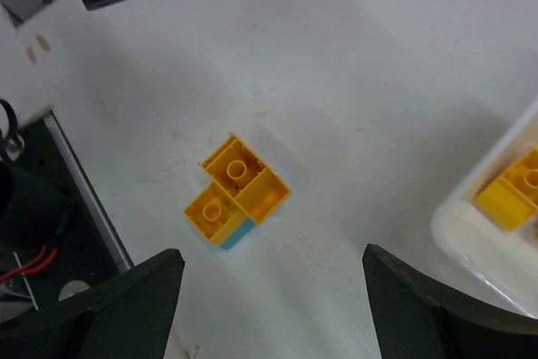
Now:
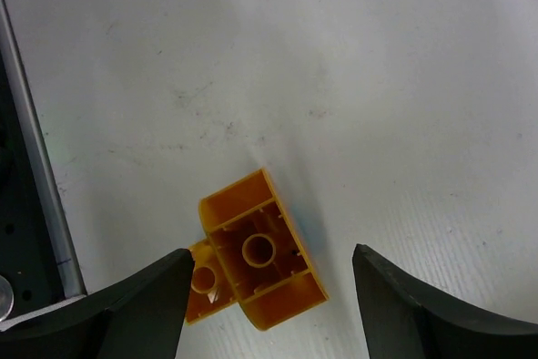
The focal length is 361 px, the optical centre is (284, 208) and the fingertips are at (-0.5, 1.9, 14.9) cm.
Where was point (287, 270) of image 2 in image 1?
[254, 173]
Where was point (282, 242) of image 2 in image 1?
[247, 159]
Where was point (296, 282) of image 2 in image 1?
[262, 175]
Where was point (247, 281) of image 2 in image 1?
[234, 189]
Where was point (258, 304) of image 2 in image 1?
[243, 195]
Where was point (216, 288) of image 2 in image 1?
[220, 212]
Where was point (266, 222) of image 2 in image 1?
[236, 153]
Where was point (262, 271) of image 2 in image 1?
[241, 179]
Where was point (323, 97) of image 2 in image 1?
[262, 104]
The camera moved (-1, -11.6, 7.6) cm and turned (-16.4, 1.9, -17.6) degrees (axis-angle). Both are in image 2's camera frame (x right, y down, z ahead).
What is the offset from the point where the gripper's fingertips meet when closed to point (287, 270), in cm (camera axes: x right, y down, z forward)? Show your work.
Match in image 1: (254, 173)
Lens distortion: small
Without the rotation = (254, 173) rotated by (16.4, -1.9, 17.6) degrees = (269, 54)
Disparity in y = 54 - 270 = -216 px
Pixels from centre = 54 - 208 = -154 px
Depth = (focal length * move down - pixels from centre * move ahead) / disparity = (361 * (-11.6) - (-154) * 7.6) / (-216) = (-4187.6 - (-1170.4)) / (-216) = -3017.2 / (-216) = 14.0 cm
Right of the camera = (x - centre x) * depth / focal length = (287 - 284) * 14.0 / 361 = 0.1 cm
Down from the camera = (y - centre y) * depth / focal length = (270 - 208) * 14.0 / 361 = 2.4 cm
From the fingertips = (right, down, depth) - fingertips = (0.1, 2.4, 14.0) - (-0.5, 1.9, 14.9) = (0.6, 0.5, -0.9) cm
Would closing now pinch that exact spot? yes
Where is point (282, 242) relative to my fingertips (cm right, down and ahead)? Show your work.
Match in image 1: (247, 159)
Lens distortion: small
Without the rotation = (247, 159) rotated by (16.4, -1.9, 17.6) degrees = (266, 36)
Disparity in y = 36 - 242 = -206 px
Pixels from centre = 36 - 208 = -172 px
Depth = (focal length * move down - pixels from centre * move ahead) / disparity = (361 * (-11.6) - (-172) * 7.6) / (-206) = (-4187.6 - (-1307.2)) / (-206) = -2880.4 / (-206) = 14.0 cm
Right of the camera = (x - centre x) * depth / focal length = (282 - 284) * 14.0 / 361 = -0.1 cm
Down from the camera = (y - centre y) * depth / focal length = (242 - 208) * 14.0 / 361 = 1.3 cm
From the fingertips = (right, down, depth) - fingertips = (-0.1, 1.3, 14.0) - (-0.5, 1.9, 14.9) = (0.4, -0.6, -0.9) cm
Would closing now pinch that exact spot? maybe
